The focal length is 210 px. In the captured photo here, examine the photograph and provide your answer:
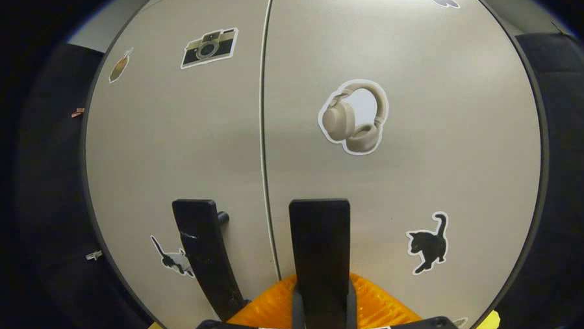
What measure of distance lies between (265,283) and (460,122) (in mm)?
209

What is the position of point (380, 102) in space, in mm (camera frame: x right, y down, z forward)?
(54, -46, 119)

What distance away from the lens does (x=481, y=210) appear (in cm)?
11.0

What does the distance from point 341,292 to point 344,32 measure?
196 mm

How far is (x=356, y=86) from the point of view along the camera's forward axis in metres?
0.120

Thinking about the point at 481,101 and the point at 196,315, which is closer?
the point at 481,101

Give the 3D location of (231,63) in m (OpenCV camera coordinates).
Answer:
(-0.047, -0.084, 0.133)

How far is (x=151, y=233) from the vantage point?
16.2 cm

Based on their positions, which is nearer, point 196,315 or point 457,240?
point 457,240

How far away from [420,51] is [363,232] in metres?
0.157

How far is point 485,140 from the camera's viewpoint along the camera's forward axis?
106 mm

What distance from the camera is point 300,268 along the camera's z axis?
104 mm

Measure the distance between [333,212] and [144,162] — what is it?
16.7 centimetres

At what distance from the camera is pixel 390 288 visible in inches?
5.07

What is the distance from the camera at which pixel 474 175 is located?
4.34 inches

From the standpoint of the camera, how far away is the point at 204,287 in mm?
126

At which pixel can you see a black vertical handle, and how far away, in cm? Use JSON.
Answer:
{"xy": [319, 247], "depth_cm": 10.1}
